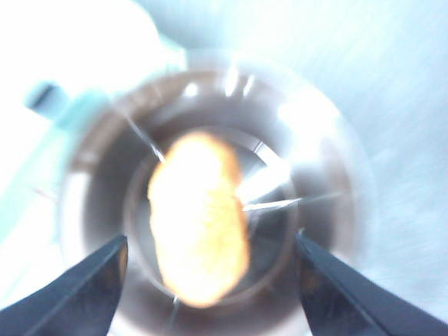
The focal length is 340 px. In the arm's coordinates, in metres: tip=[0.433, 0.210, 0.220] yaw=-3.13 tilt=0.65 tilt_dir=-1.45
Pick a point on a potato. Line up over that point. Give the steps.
Potato: at (198, 217)
Spot straight below the gripper: (217, 250)
Error right in the image ≈ -0.010 m
Error up in the image ≈ 0.015 m
Image right, in the arm's axes = (cos(yaw), sin(yaw)) = (cos(-3.13), sin(-3.13)) = (-1.000, -0.012)
Image up, in the arm's axes = (-sin(yaw), cos(yaw)) = (0.012, -1.000)
Move = error right × image right + error up × image up = -0.010 × (-1.000, -0.012) + 0.015 × (0.012, -1.000) = (0.010, -0.015) m
Target = tip + move = (0.433, 0.210) + (0.010, -0.015) = (0.443, 0.195) m
Length of the move = √(0.010² + (-0.015)²) = 0.018 m
Lined up before the move (within 0.02 m)? 0.018 < 0.02, so yes
